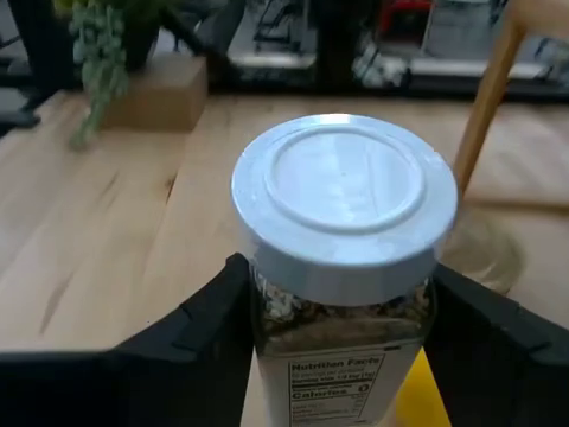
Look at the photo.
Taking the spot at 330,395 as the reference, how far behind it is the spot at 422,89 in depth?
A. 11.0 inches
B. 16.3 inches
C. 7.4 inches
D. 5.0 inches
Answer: B
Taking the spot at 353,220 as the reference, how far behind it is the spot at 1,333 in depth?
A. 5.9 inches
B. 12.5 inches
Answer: A
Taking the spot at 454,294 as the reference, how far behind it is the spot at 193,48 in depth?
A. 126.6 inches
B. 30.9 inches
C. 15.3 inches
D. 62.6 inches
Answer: C
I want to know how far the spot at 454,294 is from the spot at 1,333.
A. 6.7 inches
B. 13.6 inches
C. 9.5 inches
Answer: C
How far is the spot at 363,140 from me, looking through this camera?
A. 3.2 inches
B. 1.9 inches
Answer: A
